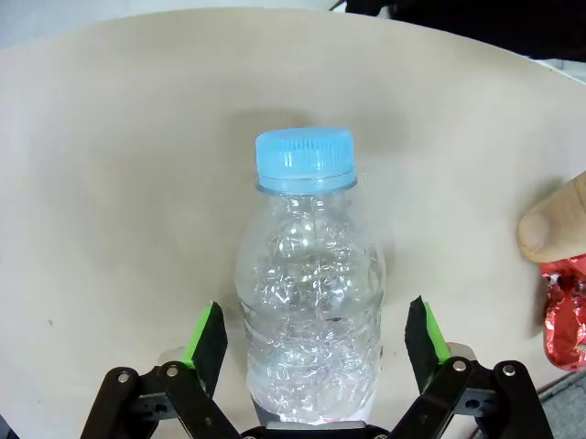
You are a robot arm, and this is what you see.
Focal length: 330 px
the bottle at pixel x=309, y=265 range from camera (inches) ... 4
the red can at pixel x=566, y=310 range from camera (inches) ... 6
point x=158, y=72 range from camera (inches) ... 4
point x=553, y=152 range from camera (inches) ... 6
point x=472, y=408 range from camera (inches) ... 3
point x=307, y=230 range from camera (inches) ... 4
